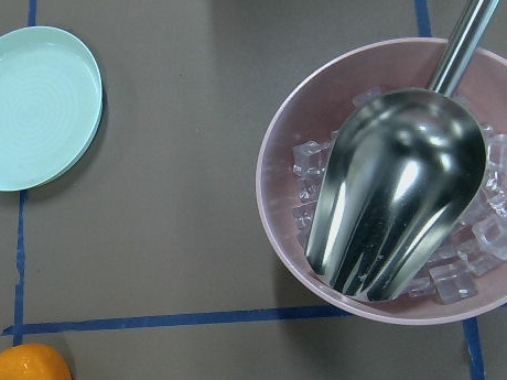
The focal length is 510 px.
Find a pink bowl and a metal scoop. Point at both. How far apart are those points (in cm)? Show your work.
Pink bowl: pixel (502, 93), depth ≈ 36.2 cm
Metal scoop: pixel (406, 167), depth ≈ 35.0 cm
Offset across the image ≈ 9.3 cm
Depth offset = 36.2 - 35.0 = 1.2 cm
Distance = √(offset across the image² + depth offset²) = √(9.3² + 1.2²) = 9.4 cm
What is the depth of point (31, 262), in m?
0.52
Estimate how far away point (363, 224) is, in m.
0.36
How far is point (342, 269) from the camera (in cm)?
36.8
